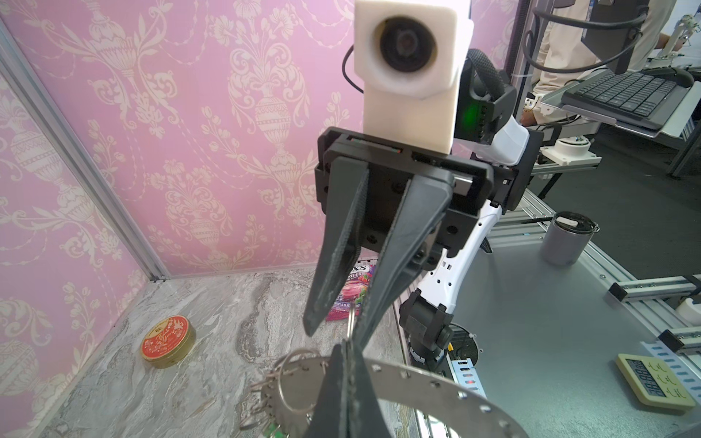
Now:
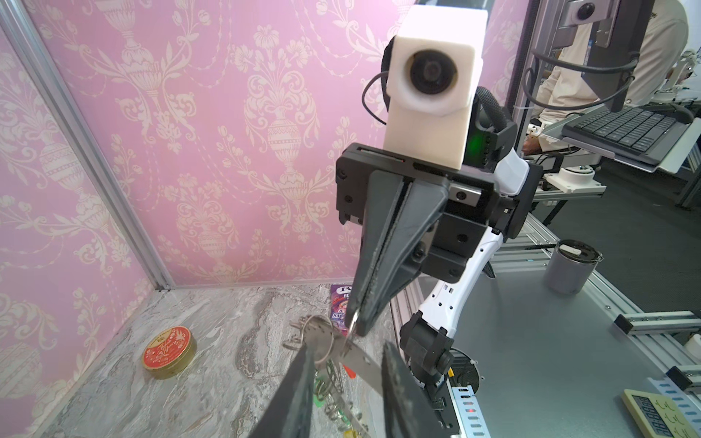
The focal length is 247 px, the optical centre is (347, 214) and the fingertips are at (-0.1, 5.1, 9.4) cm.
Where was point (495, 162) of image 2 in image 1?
[492, 133]
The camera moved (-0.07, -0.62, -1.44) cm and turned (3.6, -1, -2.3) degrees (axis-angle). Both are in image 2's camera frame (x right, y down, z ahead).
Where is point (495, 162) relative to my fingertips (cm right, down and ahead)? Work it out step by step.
In image 1: (492, 133)
Lens distortion: small, but non-square pixels can throw off triangulation
Estimated depth ≈ 25.4 cm
Right of the camera ≈ 15.3 cm
Down from the camera ≈ -5.1 cm
Offset = (right, down, depth) - fingertips = (15.3, -5.1, 25.4) - (-0.1, 5.1, 9.4) = (15.4, -10.2, 16.0) cm
Is that point where the fingertips would close? no
